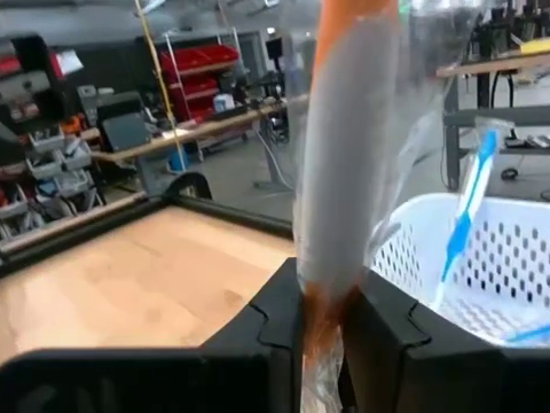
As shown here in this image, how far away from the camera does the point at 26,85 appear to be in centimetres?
22.3

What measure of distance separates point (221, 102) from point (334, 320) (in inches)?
113.18

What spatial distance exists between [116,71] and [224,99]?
2.570m

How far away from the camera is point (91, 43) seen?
4.567m

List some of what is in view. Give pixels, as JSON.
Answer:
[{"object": "orange toothbrush", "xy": [338, 149]}]

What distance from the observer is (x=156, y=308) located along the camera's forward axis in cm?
39.3

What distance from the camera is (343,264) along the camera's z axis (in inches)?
2.88

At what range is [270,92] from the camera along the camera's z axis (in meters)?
3.080

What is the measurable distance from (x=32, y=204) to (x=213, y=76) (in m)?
3.634

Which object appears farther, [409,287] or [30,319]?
[30,319]

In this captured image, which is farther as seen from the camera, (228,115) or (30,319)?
(228,115)

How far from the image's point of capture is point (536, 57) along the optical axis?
190.4 centimetres

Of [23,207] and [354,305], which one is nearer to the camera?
[354,305]

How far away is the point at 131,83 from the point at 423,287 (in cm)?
510.0

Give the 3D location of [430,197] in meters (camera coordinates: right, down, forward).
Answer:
(0.127, -0.007, 0.299)

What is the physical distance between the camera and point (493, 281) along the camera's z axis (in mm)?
287

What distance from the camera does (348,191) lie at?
63 millimetres

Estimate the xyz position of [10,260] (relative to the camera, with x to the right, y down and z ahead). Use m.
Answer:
(-0.400, 0.083, 0.563)
